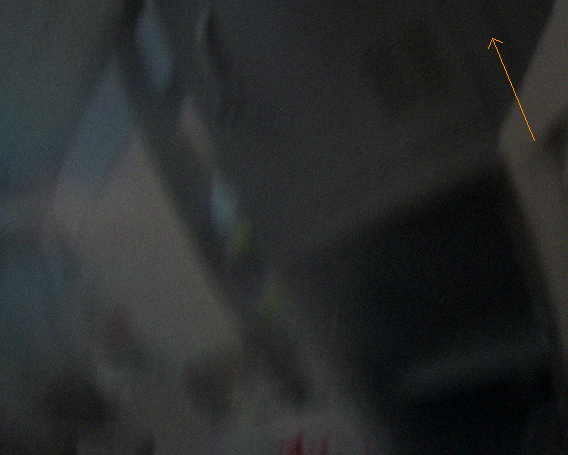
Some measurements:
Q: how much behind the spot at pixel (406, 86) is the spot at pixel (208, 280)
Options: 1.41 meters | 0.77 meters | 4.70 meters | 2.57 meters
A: 1.41 meters
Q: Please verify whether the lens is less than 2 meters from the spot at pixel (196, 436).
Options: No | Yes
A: Yes
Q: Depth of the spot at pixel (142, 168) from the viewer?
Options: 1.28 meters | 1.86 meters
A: 1.86 meters
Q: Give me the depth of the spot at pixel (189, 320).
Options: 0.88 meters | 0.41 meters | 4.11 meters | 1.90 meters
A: 1.90 meters
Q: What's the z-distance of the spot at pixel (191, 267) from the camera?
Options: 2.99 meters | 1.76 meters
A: 1.76 meters
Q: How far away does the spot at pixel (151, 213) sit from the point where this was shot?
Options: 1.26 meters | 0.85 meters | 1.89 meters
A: 1.89 meters
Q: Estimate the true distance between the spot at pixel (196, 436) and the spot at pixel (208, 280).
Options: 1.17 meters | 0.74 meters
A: 0.74 meters
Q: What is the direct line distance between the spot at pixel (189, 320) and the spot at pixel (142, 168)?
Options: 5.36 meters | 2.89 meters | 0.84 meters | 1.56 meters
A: 0.84 meters
